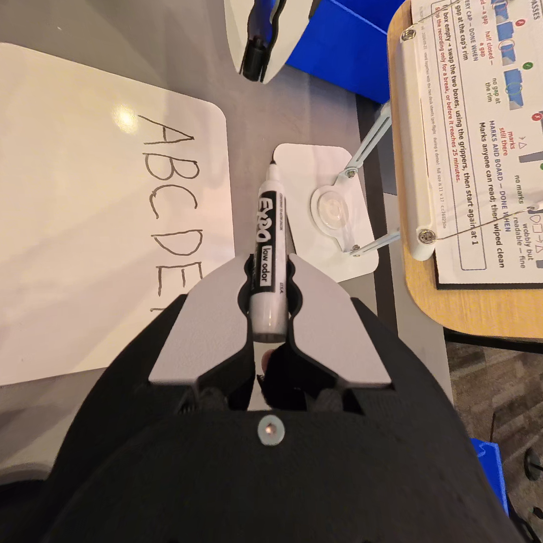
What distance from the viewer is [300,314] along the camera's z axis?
0.09m

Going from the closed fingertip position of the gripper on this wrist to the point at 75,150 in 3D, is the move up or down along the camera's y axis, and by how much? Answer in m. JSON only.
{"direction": "up", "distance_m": 0.116}

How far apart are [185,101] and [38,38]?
14.2 centimetres

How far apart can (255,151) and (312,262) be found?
0.18m

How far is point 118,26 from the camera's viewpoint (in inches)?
10.58

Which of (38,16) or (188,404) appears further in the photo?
(38,16)

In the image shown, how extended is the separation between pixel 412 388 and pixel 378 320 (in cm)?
2.6

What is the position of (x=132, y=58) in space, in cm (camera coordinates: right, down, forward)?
(-16.6, -25.3, 27.1)

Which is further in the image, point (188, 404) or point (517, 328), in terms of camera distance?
point (517, 328)

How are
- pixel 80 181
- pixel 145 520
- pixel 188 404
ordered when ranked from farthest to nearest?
pixel 80 181, pixel 188 404, pixel 145 520

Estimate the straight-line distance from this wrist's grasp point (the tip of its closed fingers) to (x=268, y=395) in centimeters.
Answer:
22.0

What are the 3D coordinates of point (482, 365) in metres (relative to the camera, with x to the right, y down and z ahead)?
(1.767, 0.788, 1.909)

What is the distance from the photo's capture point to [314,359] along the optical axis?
2.72 inches

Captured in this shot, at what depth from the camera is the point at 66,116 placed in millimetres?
234

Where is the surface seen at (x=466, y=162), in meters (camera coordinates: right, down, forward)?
(0.165, -0.092, 0.193)

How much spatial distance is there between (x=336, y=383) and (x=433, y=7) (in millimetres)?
351

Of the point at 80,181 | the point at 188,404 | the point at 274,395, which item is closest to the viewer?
the point at 188,404

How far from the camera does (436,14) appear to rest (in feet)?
0.71

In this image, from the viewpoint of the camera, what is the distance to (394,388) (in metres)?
0.06

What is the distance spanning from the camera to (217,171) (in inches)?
11.76

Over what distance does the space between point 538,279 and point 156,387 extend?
255 mm

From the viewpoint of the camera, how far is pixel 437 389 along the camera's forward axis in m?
0.06

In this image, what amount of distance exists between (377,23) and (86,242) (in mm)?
695

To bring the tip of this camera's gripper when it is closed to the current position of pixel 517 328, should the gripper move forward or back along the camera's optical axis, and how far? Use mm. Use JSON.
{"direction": "forward", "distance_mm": 27}

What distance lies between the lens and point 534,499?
2.00 metres

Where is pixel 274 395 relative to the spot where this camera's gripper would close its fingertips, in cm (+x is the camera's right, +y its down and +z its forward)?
(0.4, 16.4, 14.1)

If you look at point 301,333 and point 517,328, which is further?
point 517,328
